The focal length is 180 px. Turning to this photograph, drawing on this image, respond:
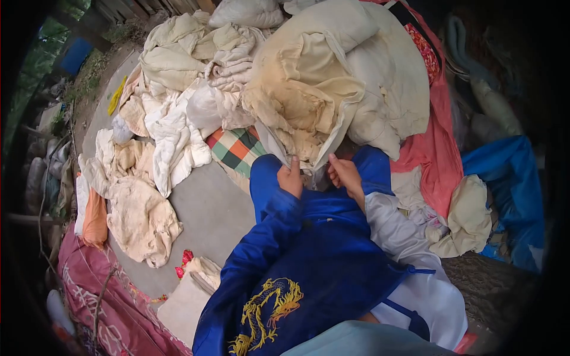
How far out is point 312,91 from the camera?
48.3cm

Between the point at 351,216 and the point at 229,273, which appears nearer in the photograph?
the point at 229,273

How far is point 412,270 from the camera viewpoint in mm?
207

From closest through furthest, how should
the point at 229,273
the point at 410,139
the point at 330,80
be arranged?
1. the point at 229,273
2. the point at 330,80
3. the point at 410,139

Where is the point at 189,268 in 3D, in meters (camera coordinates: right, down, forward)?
(-0.660, 0.715, 1.048)

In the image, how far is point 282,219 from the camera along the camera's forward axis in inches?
18.27

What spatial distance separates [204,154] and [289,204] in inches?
35.60

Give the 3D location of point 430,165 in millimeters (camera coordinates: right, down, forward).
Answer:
(950, -21, 871)

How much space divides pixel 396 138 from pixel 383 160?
0.420ft

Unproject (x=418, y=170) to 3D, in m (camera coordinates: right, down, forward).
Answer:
(0.872, 0.007, 0.923)

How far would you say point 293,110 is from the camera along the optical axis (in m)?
0.484

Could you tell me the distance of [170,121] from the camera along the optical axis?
105.3cm

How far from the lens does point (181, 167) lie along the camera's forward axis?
3.971ft

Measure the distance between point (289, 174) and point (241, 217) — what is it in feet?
2.515

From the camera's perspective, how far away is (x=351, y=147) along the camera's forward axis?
2.890ft

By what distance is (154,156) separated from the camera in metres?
1.111

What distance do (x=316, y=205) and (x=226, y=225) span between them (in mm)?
805

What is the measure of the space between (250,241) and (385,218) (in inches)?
14.06

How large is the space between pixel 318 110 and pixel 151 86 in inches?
55.58

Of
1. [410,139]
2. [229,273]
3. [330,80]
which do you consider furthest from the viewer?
[410,139]

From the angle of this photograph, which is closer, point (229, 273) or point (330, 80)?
point (229, 273)

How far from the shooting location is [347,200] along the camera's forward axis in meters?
0.590

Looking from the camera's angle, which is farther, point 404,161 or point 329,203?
point 404,161
